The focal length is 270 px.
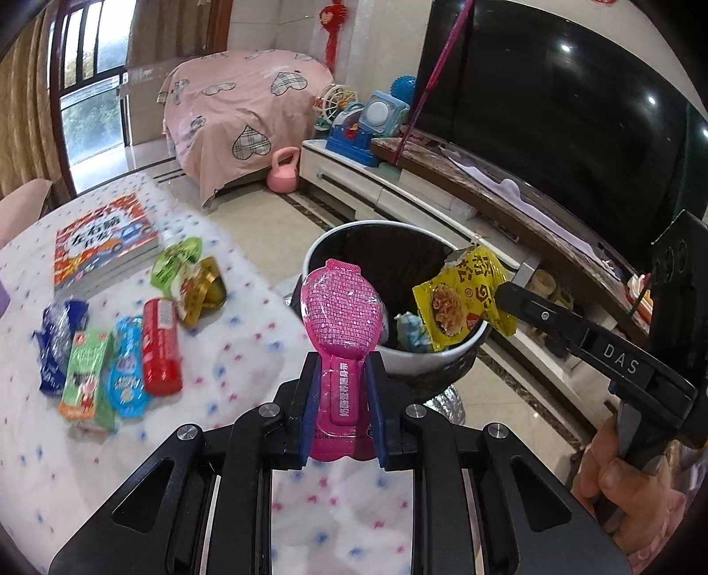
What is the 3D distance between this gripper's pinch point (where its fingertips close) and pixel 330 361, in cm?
1.7

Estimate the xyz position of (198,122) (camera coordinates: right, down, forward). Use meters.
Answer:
(-0.730, -0.858, 1.066)

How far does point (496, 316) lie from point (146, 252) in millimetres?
354

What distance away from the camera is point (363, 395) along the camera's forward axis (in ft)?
0.35

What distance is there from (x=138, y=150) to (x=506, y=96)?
3335 millimetres

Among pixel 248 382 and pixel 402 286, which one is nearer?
pixel 248 382

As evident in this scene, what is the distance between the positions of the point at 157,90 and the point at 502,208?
3.48 meters

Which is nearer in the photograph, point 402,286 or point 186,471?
point 186,471

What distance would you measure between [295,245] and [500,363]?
3.070ft

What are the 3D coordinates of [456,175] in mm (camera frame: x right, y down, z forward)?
(389, -384, 801)

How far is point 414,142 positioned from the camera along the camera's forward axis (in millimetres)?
1010

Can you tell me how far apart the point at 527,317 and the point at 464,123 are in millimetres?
1034

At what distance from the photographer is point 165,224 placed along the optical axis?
0.33 metres

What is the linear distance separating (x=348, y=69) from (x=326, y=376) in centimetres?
161.5

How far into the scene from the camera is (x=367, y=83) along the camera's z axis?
1.21 m

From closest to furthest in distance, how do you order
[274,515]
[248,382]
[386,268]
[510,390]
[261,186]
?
[274,515] → [248,382] → [386,268] → [510,390] → [261,186]

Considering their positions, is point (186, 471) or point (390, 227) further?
point (390, 227)

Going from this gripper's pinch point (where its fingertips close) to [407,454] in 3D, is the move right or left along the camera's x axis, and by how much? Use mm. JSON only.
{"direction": "right", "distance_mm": 19}

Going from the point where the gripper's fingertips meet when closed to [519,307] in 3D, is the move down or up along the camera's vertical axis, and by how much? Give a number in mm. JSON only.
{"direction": "up", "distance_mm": 25}

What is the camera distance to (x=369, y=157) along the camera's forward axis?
103.5 cm

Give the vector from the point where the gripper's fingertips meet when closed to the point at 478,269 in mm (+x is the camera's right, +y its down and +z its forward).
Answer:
(81, -47, 16)

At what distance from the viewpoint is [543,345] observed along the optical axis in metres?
0.77

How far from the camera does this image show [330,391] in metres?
0.11

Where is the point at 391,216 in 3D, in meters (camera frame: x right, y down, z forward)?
(0.197, -0.283, 1.019)

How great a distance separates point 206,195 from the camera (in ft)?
3.89

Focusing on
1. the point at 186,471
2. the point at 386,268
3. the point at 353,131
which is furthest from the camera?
the point at 353,131

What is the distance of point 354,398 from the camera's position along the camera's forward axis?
10.5 centimetres
